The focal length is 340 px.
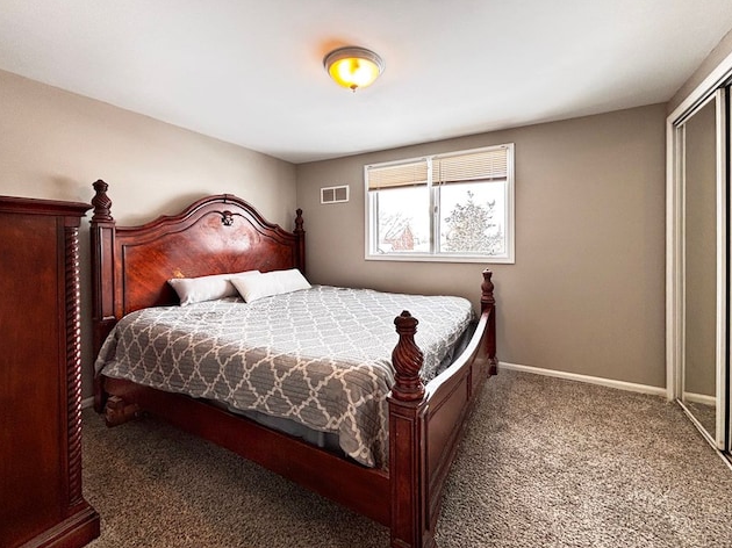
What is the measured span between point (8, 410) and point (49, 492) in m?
0.38

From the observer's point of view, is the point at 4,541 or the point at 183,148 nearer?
the point at 4,541

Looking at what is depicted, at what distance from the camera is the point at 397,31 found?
174 cm

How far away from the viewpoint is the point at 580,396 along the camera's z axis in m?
2.64

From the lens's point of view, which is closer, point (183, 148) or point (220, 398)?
point (220, 398)

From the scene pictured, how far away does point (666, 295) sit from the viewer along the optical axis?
260 centimetres

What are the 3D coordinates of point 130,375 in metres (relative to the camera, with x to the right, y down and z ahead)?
(-1.49, 0.64, 2.14)

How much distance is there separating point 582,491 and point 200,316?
245 cm

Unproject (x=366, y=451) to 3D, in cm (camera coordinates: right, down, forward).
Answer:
(0, 66, 126)

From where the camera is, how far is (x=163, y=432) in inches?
86.4

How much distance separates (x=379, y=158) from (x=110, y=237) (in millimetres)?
2652

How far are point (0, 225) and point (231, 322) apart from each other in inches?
47.5

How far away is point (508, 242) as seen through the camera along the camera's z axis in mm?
3189

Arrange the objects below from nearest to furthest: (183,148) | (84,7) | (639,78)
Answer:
(84,7)
(639,78)
(183,148)

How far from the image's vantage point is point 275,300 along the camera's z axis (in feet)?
10.0

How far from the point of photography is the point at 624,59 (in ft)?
6.56

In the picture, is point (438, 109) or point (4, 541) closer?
point (4, 541)

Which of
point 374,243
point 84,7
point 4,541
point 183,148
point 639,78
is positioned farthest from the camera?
point 374,243

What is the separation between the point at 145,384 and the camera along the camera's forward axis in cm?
205

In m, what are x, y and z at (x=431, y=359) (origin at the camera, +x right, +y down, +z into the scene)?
(0.35, 0.45, 1.79)

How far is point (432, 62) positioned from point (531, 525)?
8.01 feet

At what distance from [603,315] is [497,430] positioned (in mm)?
1484

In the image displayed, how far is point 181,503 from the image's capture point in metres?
1.58
